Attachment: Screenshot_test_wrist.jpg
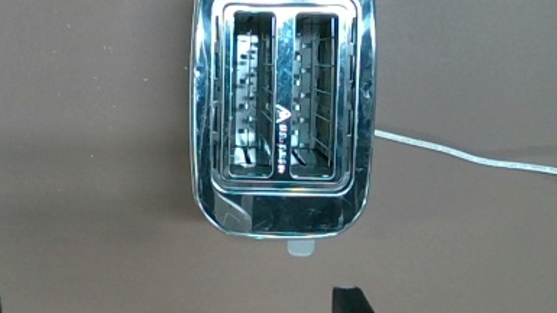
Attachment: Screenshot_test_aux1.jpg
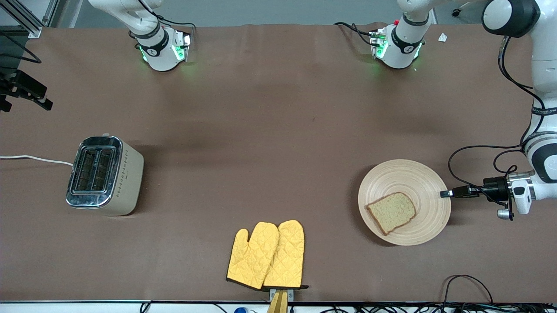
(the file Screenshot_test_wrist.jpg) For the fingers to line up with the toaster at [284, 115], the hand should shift 8.0 centimetres to the right.
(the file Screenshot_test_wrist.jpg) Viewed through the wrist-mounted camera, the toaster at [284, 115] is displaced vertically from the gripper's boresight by 0.8 centimetres up.
